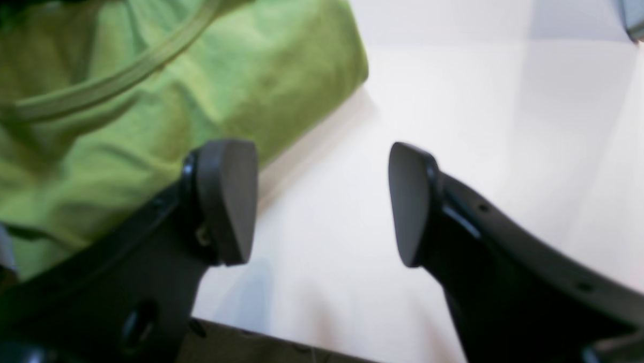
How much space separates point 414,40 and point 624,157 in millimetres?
221

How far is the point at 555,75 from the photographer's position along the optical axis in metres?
0.260

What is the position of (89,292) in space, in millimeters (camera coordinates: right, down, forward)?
(-42, 20, 52)

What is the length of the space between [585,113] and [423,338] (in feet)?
0.804

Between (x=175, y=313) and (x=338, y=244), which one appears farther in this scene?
(x=338, y=244)

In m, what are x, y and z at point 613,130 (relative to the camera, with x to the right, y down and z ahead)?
(0.265, -0.046, 0.264)

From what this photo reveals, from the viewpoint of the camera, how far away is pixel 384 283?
186mm

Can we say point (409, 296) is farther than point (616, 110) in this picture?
No

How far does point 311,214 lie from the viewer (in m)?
0.183

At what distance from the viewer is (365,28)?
221mm

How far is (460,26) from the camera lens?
0.244m

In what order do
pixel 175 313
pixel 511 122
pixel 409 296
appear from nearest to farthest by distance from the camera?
1. pixel 175 313
2. pixel 409 296
3. pixel 511 122

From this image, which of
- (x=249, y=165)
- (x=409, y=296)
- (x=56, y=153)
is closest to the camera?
(x=249, y=165)

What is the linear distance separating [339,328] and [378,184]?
0.093m

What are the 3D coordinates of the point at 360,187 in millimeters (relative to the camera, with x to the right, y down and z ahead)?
(25, 4, 195)

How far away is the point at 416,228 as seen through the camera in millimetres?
85

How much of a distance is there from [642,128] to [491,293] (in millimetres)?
350

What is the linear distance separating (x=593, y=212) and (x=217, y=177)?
0.298m

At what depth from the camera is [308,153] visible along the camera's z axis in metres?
0.191

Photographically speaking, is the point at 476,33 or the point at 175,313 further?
the point at 476,33

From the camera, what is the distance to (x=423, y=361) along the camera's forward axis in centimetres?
18.2

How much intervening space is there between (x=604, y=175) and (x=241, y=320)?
311 mm

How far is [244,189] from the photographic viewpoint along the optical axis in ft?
0.308
